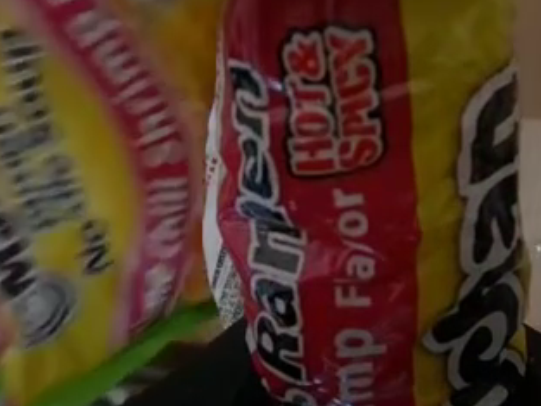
At what distance from the camera does the spot at pixel <210, 82> appear?

It's about 6.1 inches away.

What distance is there between the spot at pixel <151, 111> and the spot at pixel <536, 159>?

They're about 4.6 inches apart.

Can you see whether the spot at pixel <536, 159> or the spot at pixel <498, 358> is farther from the camera?

The spot at pixel <536, 159> is farther.

Which sits closer to the camera, the spot at pixel <73, 368> or the spot at pixel <260, 332>, in this frame?

The closer one is the spot at pixel <260, 332>.

What's the depth of the spot at pixel <204, 358> in this frame?

Roughly 3.1 inches from the viewpoint.

